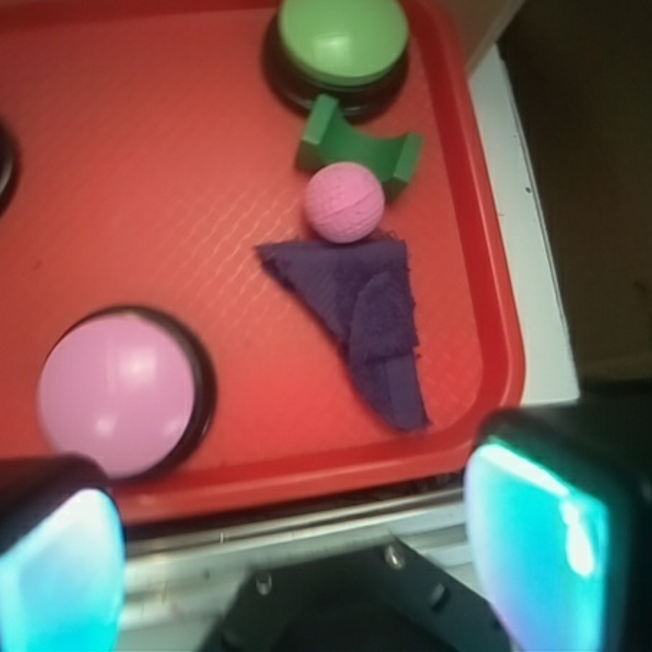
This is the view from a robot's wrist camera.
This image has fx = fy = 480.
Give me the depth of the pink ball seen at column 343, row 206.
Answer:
About 237 mm
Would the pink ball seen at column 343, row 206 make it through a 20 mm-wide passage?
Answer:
No
